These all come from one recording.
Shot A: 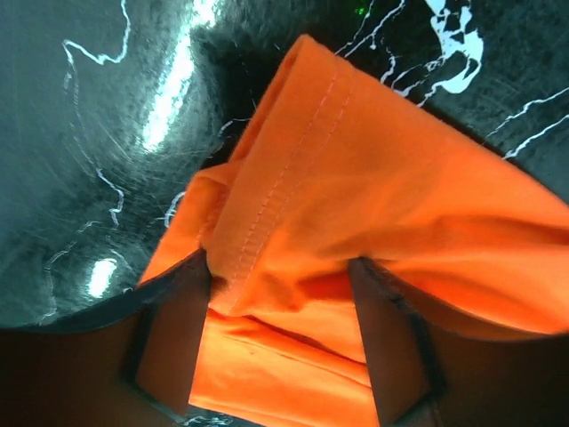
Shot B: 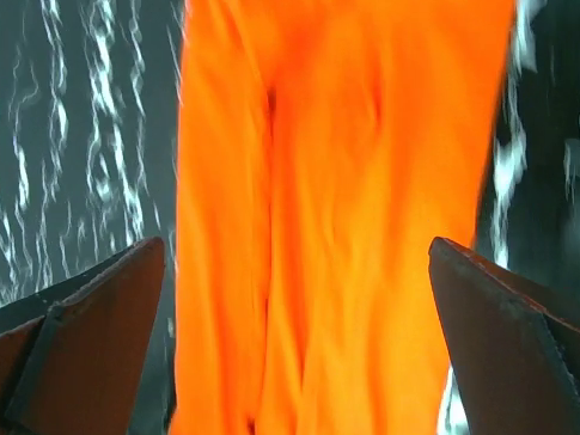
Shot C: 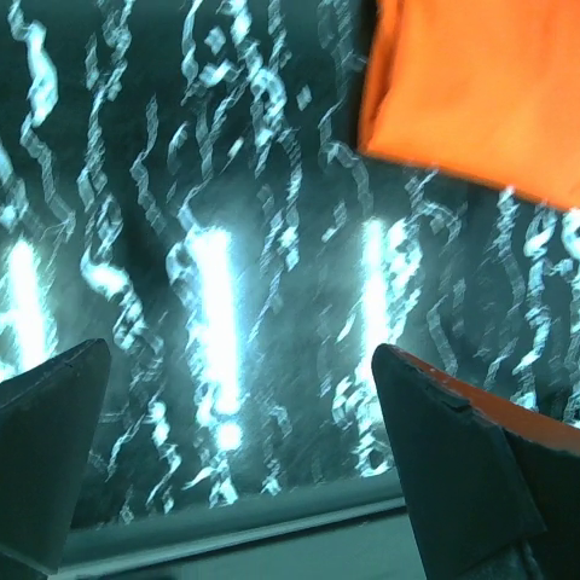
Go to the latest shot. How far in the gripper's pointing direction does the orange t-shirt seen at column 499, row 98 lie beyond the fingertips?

Roughly 245 mm.

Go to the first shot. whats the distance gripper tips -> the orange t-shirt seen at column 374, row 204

Roughly 51 mm.

